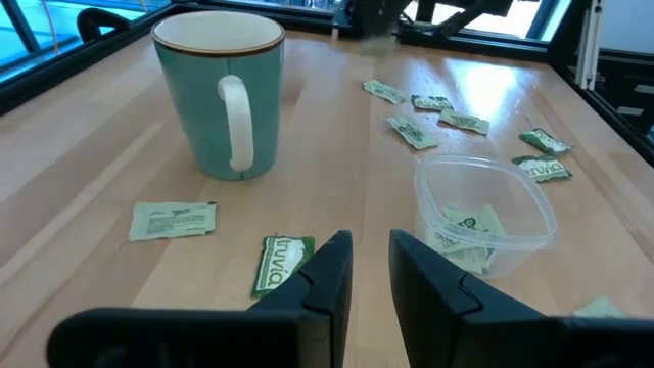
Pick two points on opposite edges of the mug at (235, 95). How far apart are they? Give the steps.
Physical size ~ 8.0 cm
Edge pixels: (172, 95), (279, 95)
Apparent size = 279 - 172 = 107 px
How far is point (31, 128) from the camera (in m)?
0.329
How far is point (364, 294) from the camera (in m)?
0.222
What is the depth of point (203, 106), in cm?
23.8
